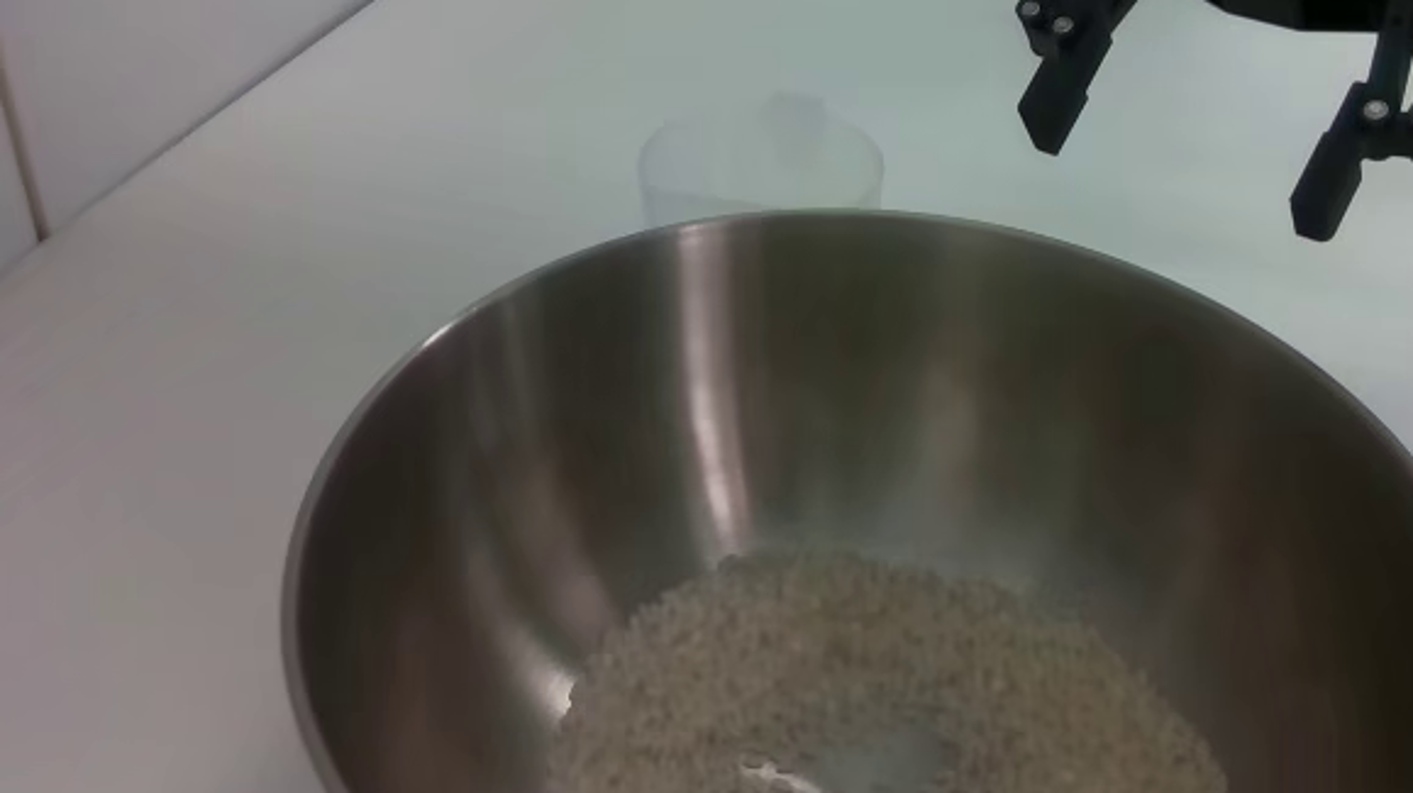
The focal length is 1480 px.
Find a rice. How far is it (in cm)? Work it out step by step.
Location: (789, 681)
Edge pixels: (579, 681), (1145, 681)
Span in the image = 1145 - 579 = 566 px
Real span ≈ 13.4 cm
Depth = focal length · real span / span in the image = 1480 · 13.4 / 566 = 35.0 cm
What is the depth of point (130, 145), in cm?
56.0
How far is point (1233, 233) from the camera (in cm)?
54.7
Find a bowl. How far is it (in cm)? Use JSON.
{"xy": [952, 396], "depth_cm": 38.9}
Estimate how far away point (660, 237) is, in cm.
37.6
